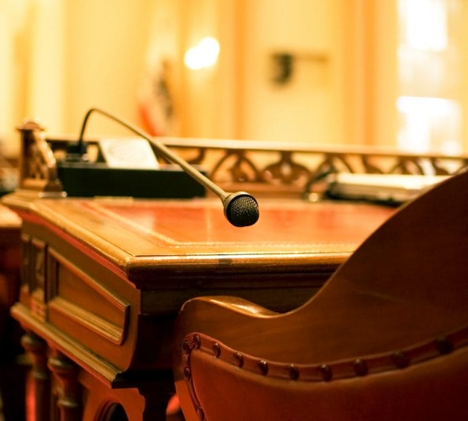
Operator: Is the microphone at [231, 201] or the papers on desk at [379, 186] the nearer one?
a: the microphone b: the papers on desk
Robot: a
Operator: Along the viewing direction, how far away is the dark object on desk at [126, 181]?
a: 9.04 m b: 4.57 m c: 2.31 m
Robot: c
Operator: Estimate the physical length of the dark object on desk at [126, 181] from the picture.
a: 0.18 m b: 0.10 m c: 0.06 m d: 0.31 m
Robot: d
